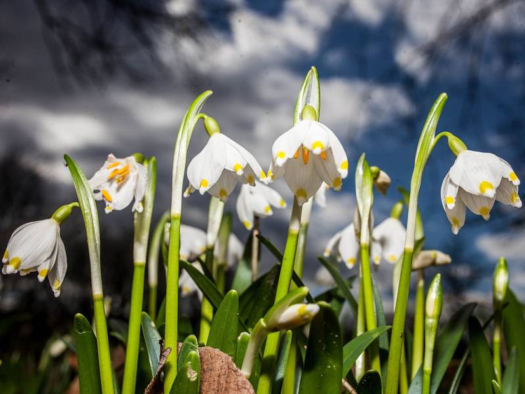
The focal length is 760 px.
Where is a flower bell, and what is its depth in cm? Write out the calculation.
Location: (306, 163)
Edge pixels: (305, 105), (312, 194)
Size in the image = √((312 − 305)² + (194 − 105)²) = 89 px
Actual size ≈ 2.7 cm
Depth = focal length × actual size ÷ size in the image = 760 × 2.7 ÷ 89 = 23.1 cm
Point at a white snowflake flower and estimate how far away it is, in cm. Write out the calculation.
Location: (478, 186)
Edge pixels: (443, 205), (511, 168)
Size in the image = √((511 − 443)² + (205 − 168)²) = 77 px
Actual size ≈ 2.5 cm
Depth = focal length × actual size ÷ size in the image = 760 × 2.5 ÷ 77 = 24.7 cm
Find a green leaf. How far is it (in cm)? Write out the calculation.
Location: (226, 325)
Edge pixels: (222, 350), (231, 290)
Size in the image = √((231 − 222)² + (350 − 290)²) = 61 px
Actual size ≈ 2.0 cm
Depth = focal length × actual size ÷ size in the image = 760 × 2.0 ÷ 61 = 24.9 cm
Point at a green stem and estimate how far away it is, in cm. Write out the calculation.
Location: (369, 304)
Edge pixels: (362, 228), (379, 373)
Size in the image = √((379 − 362)² + (373 − 228)²) = 146 px
Actual size ≈ 5.5 cm
Depth = focal length × actual size ÷ size in the image = 760 × 5.5 ÷ 146 = 28.6 cm
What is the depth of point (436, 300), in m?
0.25
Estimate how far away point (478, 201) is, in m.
0.25
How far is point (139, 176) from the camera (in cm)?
25.8
